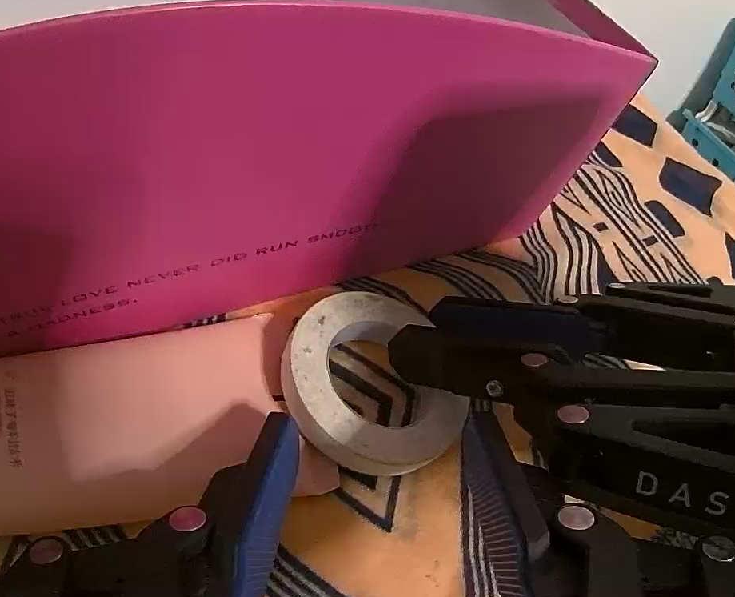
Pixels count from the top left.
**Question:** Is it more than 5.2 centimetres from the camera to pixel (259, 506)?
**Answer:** Yes

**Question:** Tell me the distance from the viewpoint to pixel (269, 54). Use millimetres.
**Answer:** That's 82 millimetres.

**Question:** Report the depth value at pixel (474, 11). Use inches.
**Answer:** Its depth is about 8.2 inches.

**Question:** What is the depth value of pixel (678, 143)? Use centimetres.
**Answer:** Estimated at 34.8 centimetres.

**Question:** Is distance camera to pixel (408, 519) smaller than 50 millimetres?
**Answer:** No

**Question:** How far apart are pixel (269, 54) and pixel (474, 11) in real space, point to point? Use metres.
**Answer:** Estimated: 0.174 metres.

